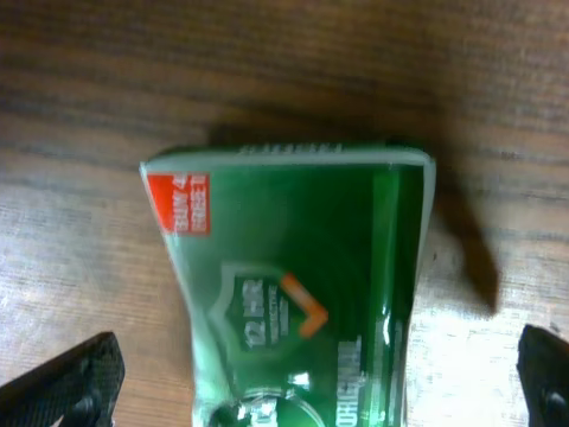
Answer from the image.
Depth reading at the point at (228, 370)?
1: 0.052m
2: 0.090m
2
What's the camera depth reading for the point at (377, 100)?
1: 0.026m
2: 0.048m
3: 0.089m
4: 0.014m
3
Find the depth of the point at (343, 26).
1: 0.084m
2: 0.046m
1
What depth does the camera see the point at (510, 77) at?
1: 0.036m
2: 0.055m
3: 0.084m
3
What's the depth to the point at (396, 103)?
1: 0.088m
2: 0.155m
1
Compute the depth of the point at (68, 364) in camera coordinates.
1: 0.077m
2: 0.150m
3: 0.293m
1
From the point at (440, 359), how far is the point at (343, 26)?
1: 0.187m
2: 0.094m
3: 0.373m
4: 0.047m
2
